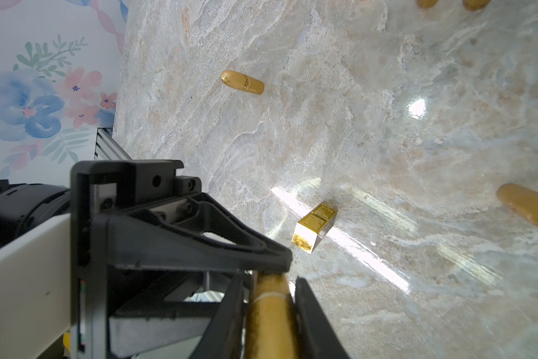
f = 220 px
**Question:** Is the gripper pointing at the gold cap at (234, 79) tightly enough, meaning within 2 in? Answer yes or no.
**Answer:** no

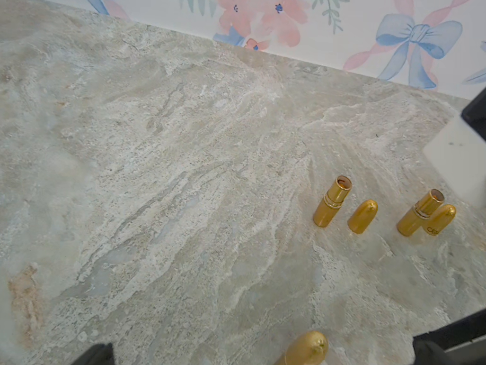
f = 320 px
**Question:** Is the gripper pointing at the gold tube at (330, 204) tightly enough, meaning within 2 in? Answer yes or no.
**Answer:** no

